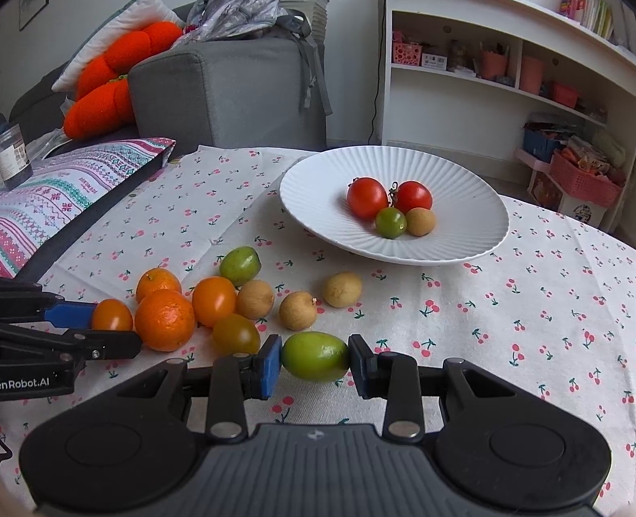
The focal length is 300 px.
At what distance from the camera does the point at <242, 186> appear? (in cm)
36.4
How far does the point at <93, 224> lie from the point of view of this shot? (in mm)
329
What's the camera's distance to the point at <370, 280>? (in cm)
23.3
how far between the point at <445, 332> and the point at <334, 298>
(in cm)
8.2
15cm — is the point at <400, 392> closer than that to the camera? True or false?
True
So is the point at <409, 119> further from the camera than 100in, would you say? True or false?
False
